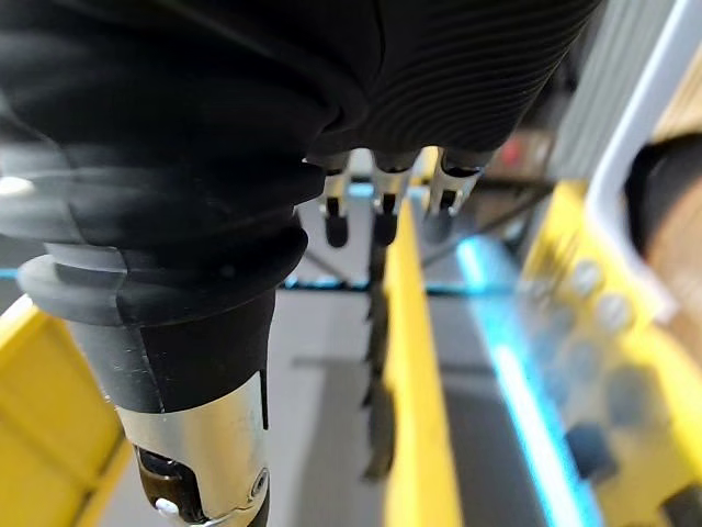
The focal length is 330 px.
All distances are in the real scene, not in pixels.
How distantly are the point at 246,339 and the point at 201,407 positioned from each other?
19 millimetres

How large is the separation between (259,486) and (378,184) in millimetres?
121

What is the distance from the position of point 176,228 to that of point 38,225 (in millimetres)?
18

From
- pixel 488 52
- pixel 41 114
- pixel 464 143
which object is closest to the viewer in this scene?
pixel 41 114

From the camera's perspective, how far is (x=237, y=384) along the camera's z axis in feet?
0.254

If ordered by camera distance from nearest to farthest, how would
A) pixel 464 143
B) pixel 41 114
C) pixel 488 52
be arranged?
pixel 41 114
pixel 488 52
pixel 464 143

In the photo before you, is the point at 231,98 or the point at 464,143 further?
the point at 464,143

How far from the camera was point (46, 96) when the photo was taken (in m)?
0.038

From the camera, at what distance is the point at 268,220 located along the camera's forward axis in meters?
0.062

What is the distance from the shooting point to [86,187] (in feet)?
0.147

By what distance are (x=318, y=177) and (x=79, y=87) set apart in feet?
0.134

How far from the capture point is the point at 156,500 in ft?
0.265

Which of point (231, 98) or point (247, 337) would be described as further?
point (247, 337)

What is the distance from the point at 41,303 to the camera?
53mm

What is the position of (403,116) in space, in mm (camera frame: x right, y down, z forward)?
(14, -37, 75)

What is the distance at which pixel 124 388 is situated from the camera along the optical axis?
0.217 feet

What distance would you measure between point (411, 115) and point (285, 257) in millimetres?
44

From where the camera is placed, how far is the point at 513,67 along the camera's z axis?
0.064 m

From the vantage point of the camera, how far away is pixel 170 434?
74 mm

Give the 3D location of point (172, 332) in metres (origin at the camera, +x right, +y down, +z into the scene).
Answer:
(-0.031, 0.010, 0.061)

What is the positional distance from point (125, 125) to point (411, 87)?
2.07 inches

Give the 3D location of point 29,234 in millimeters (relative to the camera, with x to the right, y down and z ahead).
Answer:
(-46, -6, 47)
